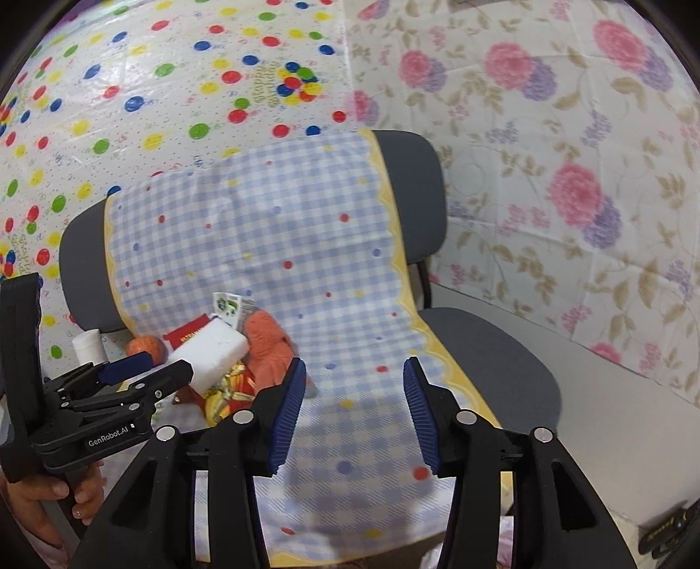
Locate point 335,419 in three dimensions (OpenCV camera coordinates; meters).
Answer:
(-0.019, 0.136, 0.281)

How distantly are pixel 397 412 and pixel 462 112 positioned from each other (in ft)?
1.881

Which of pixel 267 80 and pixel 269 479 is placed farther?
pixel 267 80

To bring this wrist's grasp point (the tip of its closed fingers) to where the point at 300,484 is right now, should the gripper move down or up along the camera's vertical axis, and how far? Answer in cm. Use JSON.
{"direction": "down", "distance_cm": 13.5}

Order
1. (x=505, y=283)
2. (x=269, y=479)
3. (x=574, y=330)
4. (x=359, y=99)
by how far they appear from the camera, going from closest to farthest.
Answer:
1. (x=269, y=479)
2. (x=574, y=330)
3. (x=505, y=283)
4. (x=359, y=99)

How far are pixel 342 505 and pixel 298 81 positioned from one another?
891mm

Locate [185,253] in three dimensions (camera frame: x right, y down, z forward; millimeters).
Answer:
(-291, -78, 398)

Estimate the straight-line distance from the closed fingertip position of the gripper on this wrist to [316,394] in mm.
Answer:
214

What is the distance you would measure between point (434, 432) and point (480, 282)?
1.891 feet

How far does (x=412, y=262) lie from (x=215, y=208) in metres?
0.377

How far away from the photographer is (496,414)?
247 millimetres

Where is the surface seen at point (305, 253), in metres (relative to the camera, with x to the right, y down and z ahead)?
(-0.083, -0.078, 0.461)

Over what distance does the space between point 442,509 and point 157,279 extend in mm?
537

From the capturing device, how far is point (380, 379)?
1.112 ft

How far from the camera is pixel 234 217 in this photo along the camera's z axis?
423 mm

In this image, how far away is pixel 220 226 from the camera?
0.419m

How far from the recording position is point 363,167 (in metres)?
0.449

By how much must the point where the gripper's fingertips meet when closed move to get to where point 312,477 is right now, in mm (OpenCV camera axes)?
(-39, 130, 80)

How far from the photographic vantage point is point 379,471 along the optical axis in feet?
0.708

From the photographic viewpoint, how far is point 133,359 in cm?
17.7

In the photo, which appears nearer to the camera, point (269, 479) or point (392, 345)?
point (269, 479)

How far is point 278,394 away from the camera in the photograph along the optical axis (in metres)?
0.092

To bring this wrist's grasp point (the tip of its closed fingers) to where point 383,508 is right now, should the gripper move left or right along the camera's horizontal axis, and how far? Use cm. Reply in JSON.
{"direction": "right", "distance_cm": 2.5}

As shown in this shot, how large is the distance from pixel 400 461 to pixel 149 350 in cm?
46.7

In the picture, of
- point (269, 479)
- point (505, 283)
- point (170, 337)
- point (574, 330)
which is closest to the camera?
point (269, 479)

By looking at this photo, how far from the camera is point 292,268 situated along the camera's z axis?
46.3 cm

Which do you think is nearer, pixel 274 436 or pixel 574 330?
pixel 274 436
